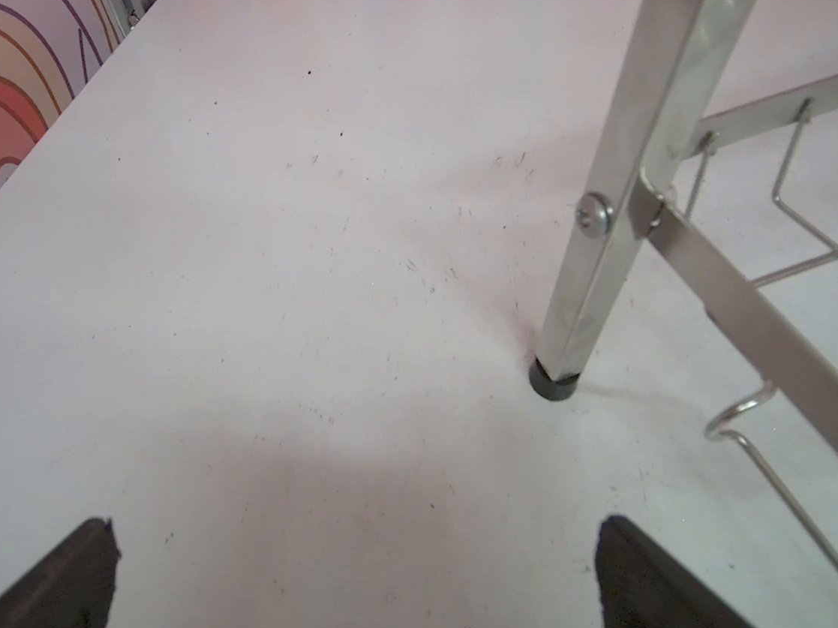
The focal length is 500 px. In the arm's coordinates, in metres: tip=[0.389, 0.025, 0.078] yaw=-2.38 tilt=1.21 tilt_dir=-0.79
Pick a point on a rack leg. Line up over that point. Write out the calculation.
Rack leg: pixel (611, 226)
Where the gripper would land: (366, 626)
Error right in the image ≈ 0.064 m
Error up in the image ≈ 0.060 m
Image right, in the arm's axes = (cos(yaw), sin(yaw)) = (cos(-2.38), sin(-2.38)) = (-0.724, -0.690)
Image up, in the arm's axes = (-sin(yaw), cos(yaw)) = (0.690, -0.724)
Move = error right × image right + error up × image up = 0.064 × (-0.724, -0.690) + 0.060 × (0.690, -0.724) = (-0.005, -0.088) m
New position = tip + move = (0.389, 0.025) + (-0.005, -0.088) = (0.384, -0.063) m
Length of the move = √((-0.005)² + (-0.088)²) = 0.088 m
Lined up to begin with (within 0.02 m)? 0.088 ≥ 0.02, so no
